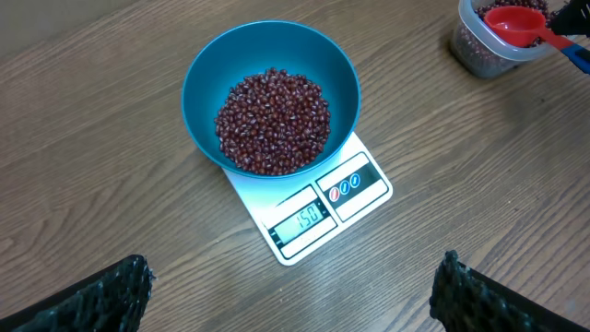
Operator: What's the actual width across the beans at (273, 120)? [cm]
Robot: 12.6 centimetres
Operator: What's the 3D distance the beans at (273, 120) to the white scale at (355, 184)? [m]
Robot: 0.117 metres
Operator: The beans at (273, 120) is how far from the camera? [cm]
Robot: 32.1 centimetres
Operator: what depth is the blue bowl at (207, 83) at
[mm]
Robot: 313 millimetres
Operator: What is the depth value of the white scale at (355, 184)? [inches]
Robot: 13.4 inches
